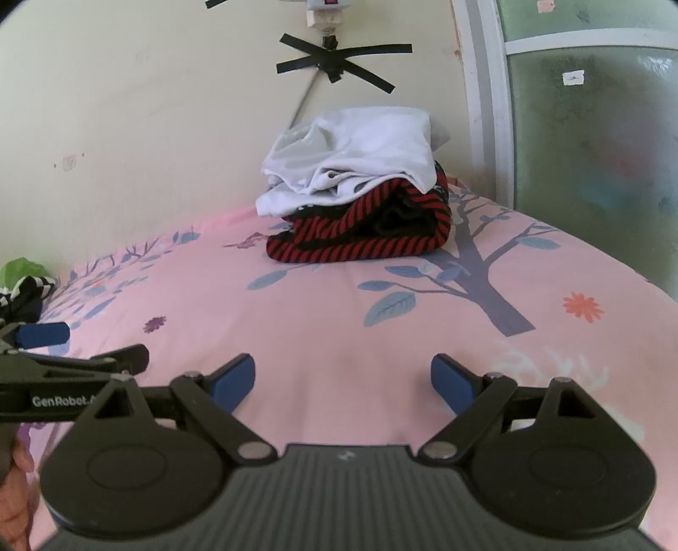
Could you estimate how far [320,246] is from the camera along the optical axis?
0.298 metres

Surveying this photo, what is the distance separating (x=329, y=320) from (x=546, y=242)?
22.9cm

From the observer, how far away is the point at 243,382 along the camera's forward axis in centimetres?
12.1

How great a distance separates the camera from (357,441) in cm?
13.2

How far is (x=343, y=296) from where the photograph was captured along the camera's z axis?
0.797 ft

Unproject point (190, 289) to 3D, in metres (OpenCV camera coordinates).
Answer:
(-0.168, 0.006, 0.304)

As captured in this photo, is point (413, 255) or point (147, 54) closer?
point (413, 255)

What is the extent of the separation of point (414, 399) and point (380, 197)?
18.0cm

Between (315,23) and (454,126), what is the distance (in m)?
0.310

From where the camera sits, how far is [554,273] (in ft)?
0.737

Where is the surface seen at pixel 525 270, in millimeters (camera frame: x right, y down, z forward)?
(146, -11, 236)

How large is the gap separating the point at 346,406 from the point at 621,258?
411 millimetres

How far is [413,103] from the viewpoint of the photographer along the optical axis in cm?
48.5

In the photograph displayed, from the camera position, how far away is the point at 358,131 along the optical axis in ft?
1.129

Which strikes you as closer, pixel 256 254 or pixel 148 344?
pixel 148 344

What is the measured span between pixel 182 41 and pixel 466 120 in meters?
0.529

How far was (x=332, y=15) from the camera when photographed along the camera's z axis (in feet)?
1.186

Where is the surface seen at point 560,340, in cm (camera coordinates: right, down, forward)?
(12.9, 3.5, 16.1)

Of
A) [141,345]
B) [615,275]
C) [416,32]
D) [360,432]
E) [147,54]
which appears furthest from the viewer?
[416,32]

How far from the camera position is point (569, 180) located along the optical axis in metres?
0.358

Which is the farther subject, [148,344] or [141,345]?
[148,344]

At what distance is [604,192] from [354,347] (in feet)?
1.273

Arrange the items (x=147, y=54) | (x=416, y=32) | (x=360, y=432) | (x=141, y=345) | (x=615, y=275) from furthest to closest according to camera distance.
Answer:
1. (x=416, y=32)
2. (x=147, y=54)
3. (x=615, y=275)
4. (x=141, y=345)
5. (x=360, y=432)
